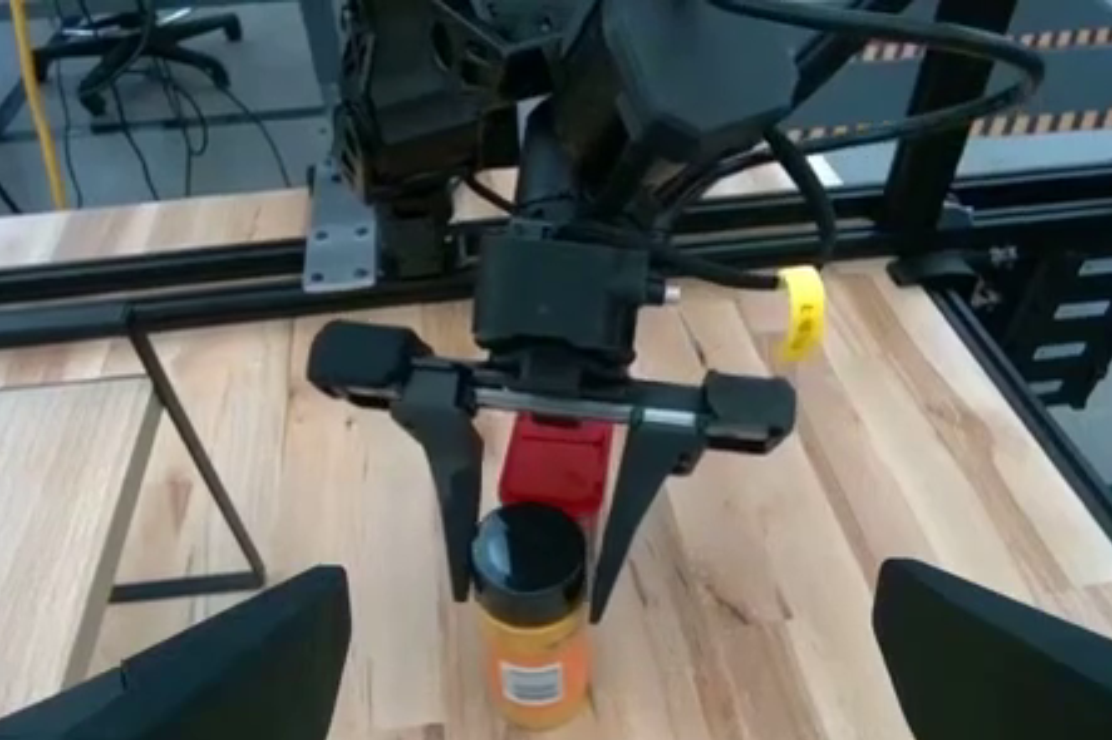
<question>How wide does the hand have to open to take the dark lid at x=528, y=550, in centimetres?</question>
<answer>about 4.1 centimetres</answer>
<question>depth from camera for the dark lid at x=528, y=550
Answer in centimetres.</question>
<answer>about 30.5 centimetres</answer>
